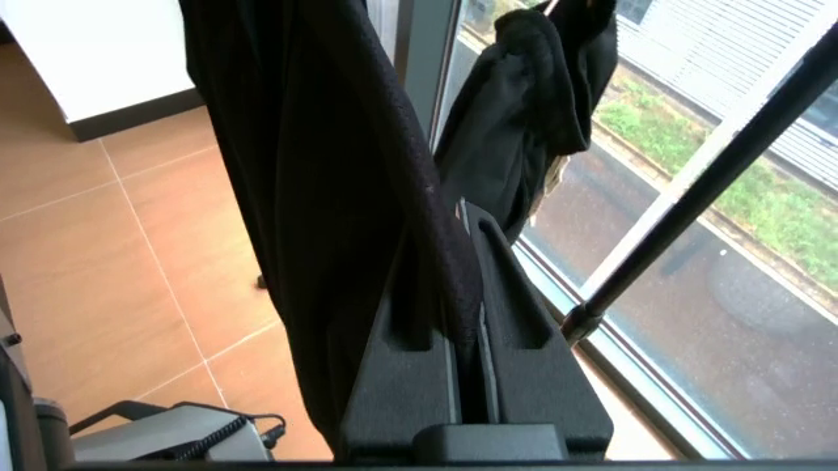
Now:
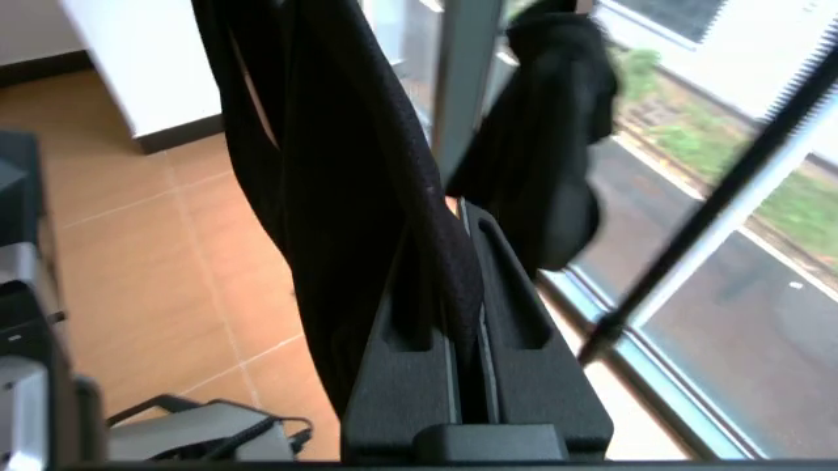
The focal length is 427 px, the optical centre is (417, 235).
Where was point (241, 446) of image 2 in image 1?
[212, 448]
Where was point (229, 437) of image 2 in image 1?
[199, 440]
